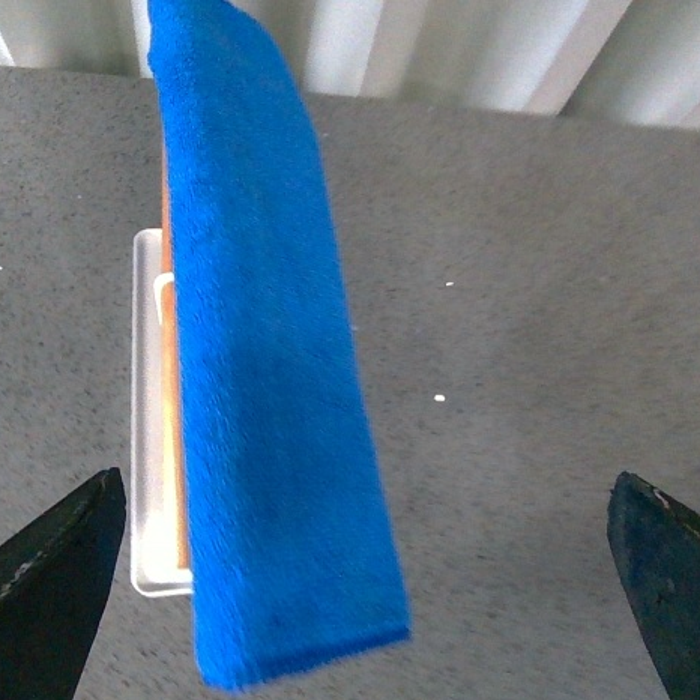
Project the fingertip-to-blue towel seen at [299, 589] vector onto the approach axis: how long is it?
Answer:
~2.5 inches
Does the hand have to go higher or lower in its camera image to point at the blue towel?
Answer:
down
How big is the sideways gap from the hand to the blue towel, and which way?
Answer:
0.5 inches left
